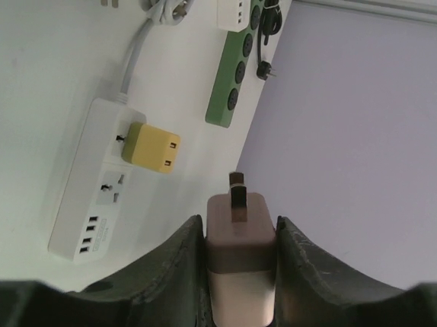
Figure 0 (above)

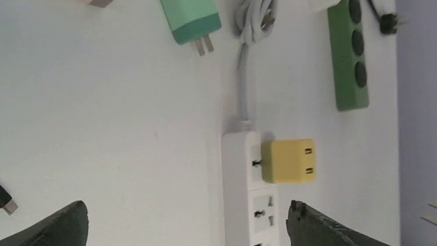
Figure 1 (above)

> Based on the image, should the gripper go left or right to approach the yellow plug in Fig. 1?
right
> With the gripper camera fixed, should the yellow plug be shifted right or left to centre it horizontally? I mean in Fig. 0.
right
